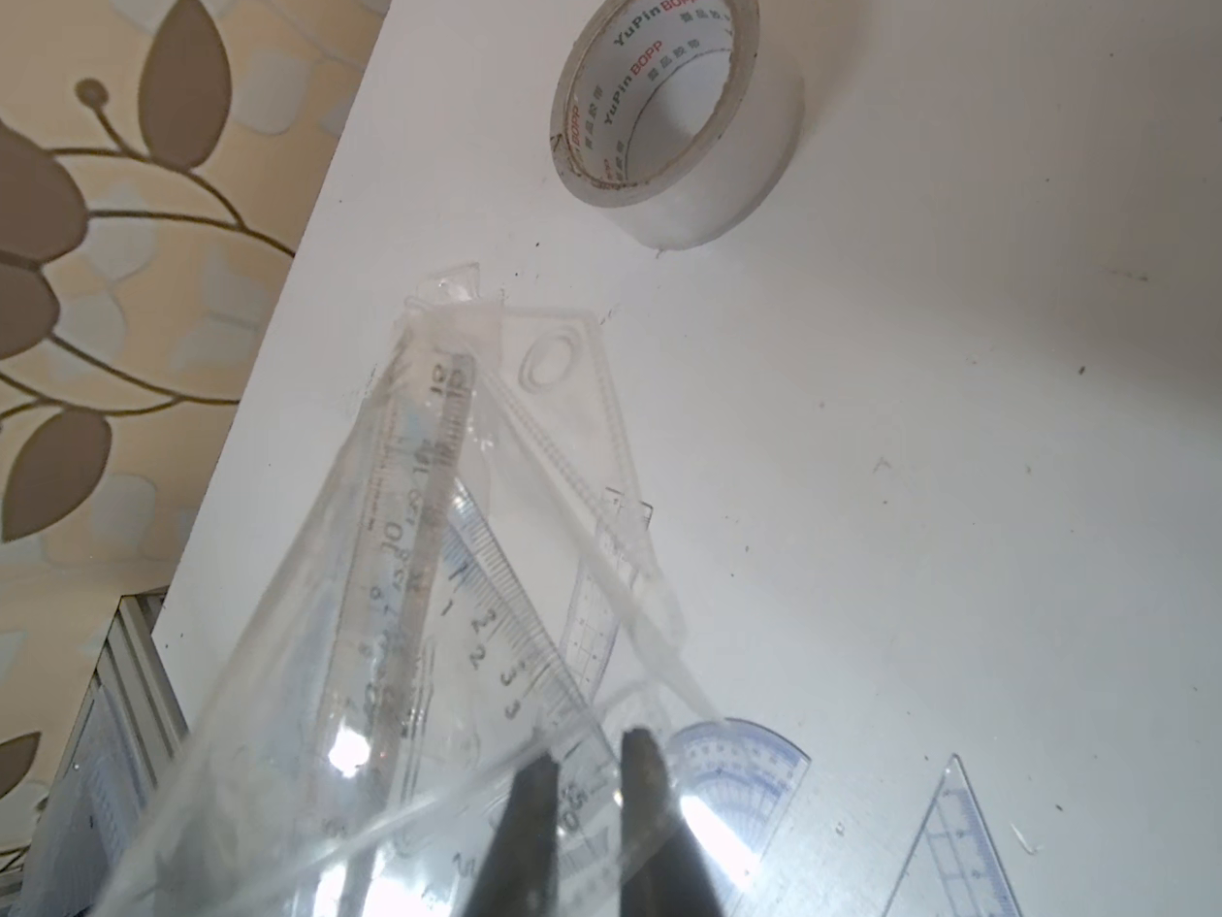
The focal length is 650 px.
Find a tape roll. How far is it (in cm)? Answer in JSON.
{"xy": [678, 104], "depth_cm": 30.4}
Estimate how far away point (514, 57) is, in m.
0.379
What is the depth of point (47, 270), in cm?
46.0
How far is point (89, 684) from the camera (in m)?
0.603
